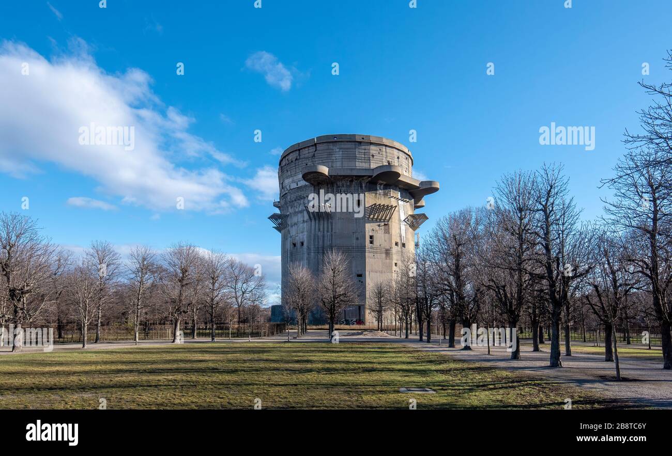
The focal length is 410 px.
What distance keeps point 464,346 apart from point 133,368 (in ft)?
83.5

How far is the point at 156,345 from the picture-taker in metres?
38.3

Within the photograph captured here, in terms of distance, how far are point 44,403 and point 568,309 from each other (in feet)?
99.0

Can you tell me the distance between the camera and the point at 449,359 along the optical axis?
25297mm

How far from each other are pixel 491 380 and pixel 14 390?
16.9 meters

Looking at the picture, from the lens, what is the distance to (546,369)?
20.6m

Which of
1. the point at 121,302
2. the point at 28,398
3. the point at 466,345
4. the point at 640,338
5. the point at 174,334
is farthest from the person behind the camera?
the point at 121,302

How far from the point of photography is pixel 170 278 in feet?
166

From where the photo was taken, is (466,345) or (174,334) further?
(174,334)

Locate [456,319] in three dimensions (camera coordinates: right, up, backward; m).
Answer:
(10.90, -8.27, -37.06)

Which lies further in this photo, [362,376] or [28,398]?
[362,376]

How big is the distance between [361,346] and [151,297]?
43333 mm

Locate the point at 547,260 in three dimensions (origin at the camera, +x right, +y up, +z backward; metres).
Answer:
(11.25, -1.71, -21.86)

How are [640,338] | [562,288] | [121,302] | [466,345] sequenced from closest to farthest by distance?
1. [562,288]
2. [466,345]
3. [640,338]
4. [121,302]

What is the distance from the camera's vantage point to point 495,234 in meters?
29.9

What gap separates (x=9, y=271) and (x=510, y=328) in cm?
3889

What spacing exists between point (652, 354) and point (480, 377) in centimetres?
2540

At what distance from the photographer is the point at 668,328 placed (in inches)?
816

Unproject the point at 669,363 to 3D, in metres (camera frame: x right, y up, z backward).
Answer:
(17.10, -6.94, -21.03)

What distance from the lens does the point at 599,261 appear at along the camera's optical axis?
18.3 m

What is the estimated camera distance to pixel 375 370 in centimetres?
1877

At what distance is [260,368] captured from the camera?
62.0 feet

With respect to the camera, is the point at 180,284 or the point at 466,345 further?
the point at 180,284
